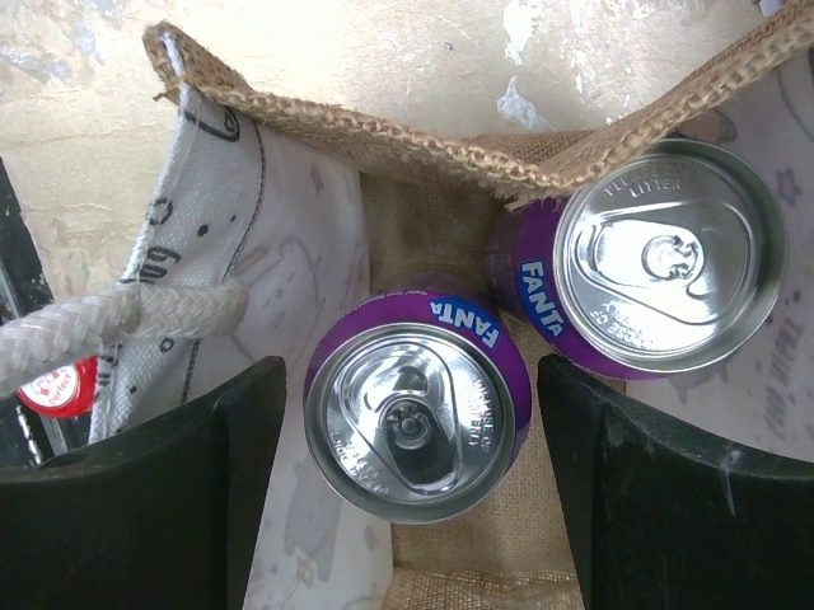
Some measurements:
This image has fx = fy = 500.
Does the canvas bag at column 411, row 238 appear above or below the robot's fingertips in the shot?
In the shot, the canvas bag at column 411, row 238 is above the robot's fingertips.
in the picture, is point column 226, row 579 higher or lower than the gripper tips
Point column 226, row 579 is lower in the picture.
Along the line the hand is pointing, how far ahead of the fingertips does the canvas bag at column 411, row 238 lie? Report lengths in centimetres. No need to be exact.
The canvas bag at column 411, row 238: 9 cm.
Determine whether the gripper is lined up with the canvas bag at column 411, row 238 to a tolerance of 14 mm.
No.
